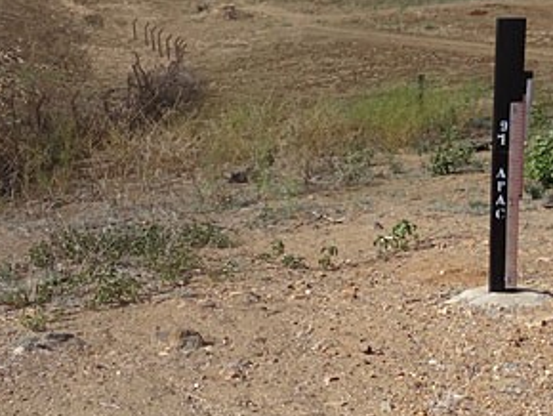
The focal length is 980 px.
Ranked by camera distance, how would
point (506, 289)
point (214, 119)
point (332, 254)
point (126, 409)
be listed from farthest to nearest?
point (214, 119)
point (332, 254)
point (506, 289)
point (126, 409)

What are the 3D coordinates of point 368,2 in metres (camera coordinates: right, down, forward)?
(2.10, -4.71, 22.89)

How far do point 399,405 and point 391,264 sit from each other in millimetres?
1811

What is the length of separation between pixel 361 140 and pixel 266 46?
9081 mm

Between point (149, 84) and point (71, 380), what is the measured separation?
29.4ft

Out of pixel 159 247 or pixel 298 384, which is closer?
pixel 298 384

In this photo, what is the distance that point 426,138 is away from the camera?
1042 centimetres

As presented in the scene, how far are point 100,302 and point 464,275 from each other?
1.88 m

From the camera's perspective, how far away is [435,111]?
11.3 metres

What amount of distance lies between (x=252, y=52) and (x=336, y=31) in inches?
91.8

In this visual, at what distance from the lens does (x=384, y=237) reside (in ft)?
19.4

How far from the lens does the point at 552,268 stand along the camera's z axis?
17.0ft

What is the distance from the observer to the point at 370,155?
30.9 feet

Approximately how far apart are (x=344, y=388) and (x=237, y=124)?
24.5 ft

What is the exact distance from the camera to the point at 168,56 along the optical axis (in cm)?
1733

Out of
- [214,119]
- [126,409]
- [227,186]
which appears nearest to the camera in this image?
[126,409]

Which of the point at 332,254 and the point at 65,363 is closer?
the point at 65,363

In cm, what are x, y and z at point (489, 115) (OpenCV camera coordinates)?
(241, -106, 1157)

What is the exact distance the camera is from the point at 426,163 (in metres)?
9.14

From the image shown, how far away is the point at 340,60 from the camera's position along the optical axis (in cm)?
1748

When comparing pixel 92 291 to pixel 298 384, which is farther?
pixel 92 291

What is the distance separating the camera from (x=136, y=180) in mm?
8742

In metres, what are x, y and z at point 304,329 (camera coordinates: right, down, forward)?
(0.12, 0.56, 4.59)
